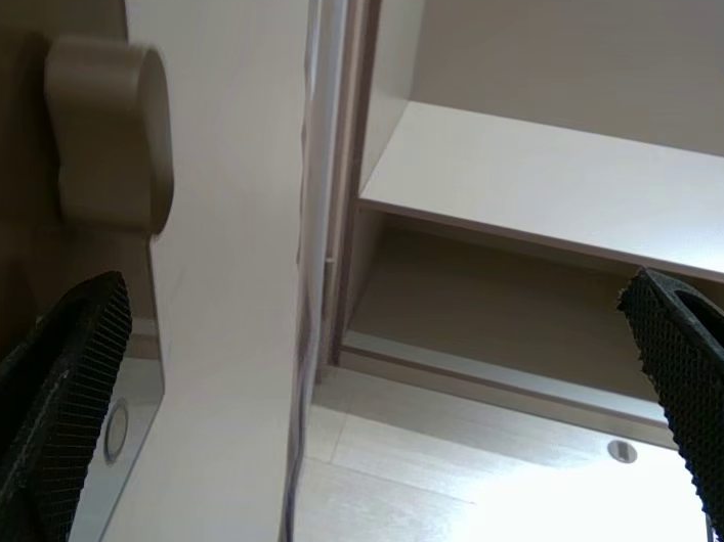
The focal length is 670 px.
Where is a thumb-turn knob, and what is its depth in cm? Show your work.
Location: (109, 131)
Edges: (102, 38), (115, 231)
Span in the image = √((115 − 102)² + (231 − 38)²) = 193 px
Actual span ≈ 3.4 cm
Depth = focal length × actual span ÷ span in the image = 670 × 3.4 ÷ 193 = 11.8 cm
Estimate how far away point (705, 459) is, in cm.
9.8
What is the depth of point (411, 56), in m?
1.34
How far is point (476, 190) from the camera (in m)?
1.17
